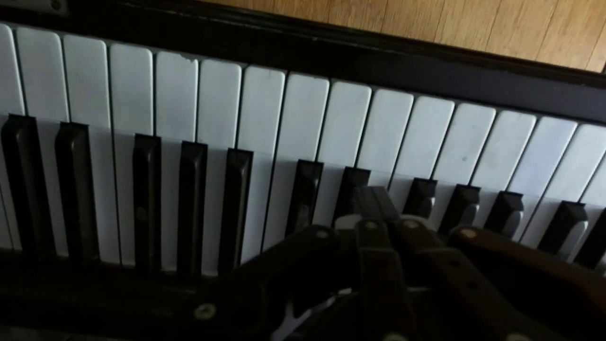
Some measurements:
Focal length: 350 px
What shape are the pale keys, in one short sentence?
They are long, narrow rectangles.
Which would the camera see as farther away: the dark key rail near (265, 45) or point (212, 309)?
the dark key rail near (265, 45)
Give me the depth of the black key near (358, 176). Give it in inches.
8 in
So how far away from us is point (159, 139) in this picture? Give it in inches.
8 in
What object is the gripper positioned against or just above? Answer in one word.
Keyboard
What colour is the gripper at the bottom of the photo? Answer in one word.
Black
